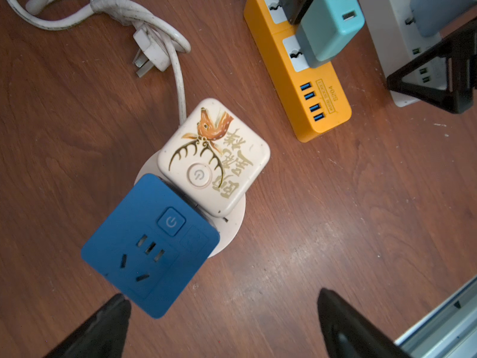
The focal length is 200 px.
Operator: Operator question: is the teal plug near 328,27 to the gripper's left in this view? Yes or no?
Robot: No
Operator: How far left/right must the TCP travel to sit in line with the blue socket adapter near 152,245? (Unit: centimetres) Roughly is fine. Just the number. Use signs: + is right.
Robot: -4
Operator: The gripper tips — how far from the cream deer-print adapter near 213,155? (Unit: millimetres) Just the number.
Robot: 71
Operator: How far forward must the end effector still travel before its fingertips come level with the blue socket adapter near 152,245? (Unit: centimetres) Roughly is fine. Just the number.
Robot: 3
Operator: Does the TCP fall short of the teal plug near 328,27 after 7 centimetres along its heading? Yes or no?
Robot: Yes
